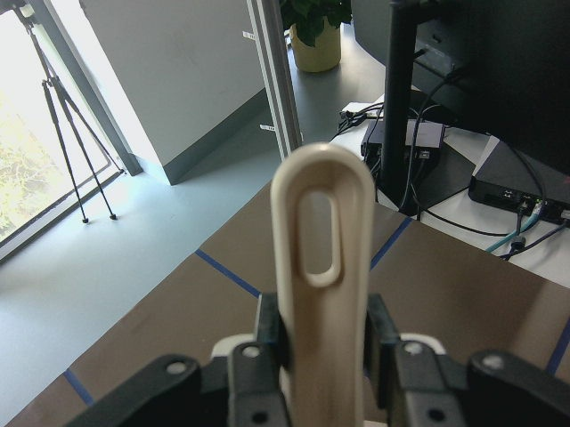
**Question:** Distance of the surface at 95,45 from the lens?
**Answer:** 149.9 cm from the camera.

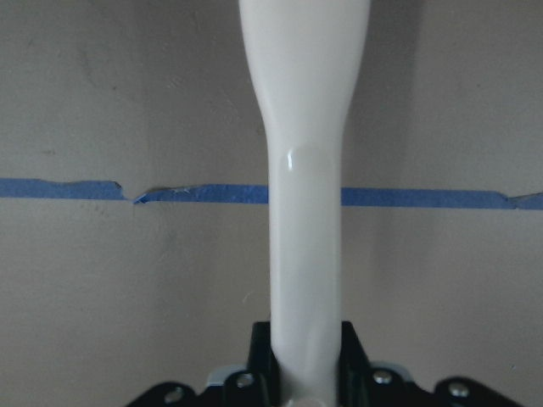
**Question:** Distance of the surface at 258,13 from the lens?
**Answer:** 11.6 cm from the camera.

